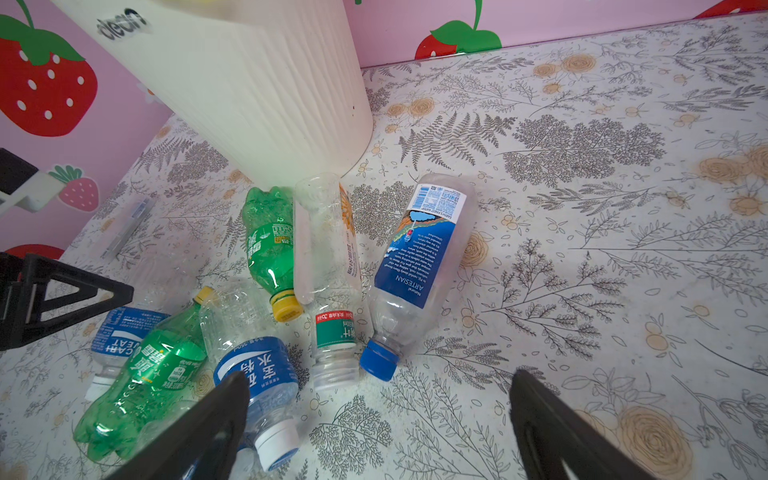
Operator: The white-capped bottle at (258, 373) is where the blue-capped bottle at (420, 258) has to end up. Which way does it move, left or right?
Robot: left
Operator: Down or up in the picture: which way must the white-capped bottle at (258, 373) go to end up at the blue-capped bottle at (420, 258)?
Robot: up
